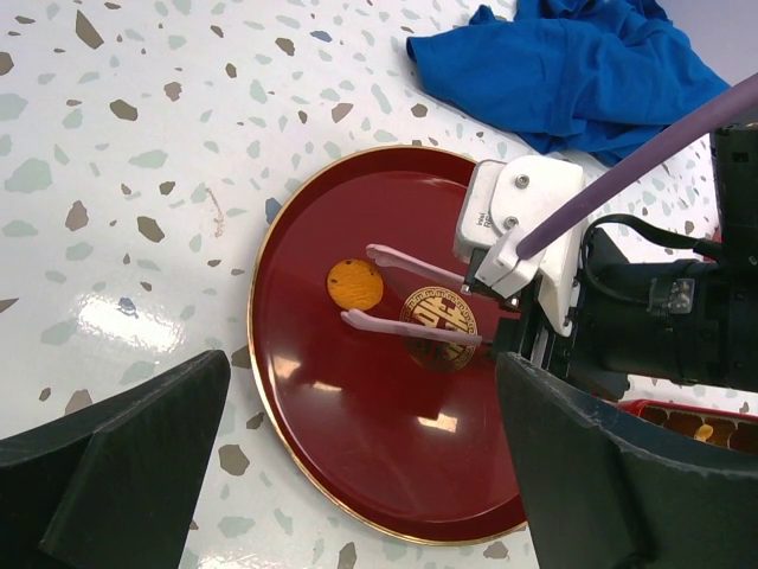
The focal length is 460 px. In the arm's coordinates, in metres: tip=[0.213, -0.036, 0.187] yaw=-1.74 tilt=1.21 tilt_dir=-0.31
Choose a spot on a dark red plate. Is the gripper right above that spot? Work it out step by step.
Dark red plate: at (296, 391)
Where the gripper would land: (276, 407)
Offset right in the image ≈ 0.014 m
Offset up in the image ≈ 0.012 m
Image right, in the arm's axes = (cos(yaw), sin(yaw)) = (cos(-1.74), sin(-1.74)) = (-0.168, -0.986)
Image up, in the arm's axes = (-sin(yaw), cos(yaw)) = (0.986, -0.168)
Move = offset right · image right + offset up · image up = 0.014 · (-0.168, -0.986) + 0.012 · (0.986, -0.168) = (0.009, -0.016) m
Goal = tip + move = (0.213, -0.036) + (0.009, -0.016) = (0.222, -0.052) m
Distance to move = √(0.009² + (-0.016)²) = 0.018 m
Lined up (within 0.02 m)? 0.018 < 0.02, so yes
